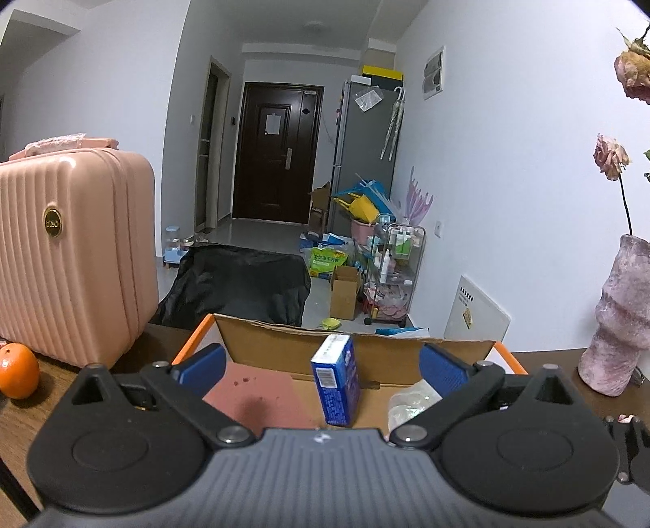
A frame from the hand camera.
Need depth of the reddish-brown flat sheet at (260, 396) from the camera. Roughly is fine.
Approx. 7 in.
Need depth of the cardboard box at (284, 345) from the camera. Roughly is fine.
Approx. 12 in.
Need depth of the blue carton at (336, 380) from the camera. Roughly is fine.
Approx. 10 in.
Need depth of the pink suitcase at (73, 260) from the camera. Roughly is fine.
Approx. 8 in.
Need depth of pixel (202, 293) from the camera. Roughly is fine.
Approx. 41 in.
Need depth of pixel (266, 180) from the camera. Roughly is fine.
Approx. 173 in.
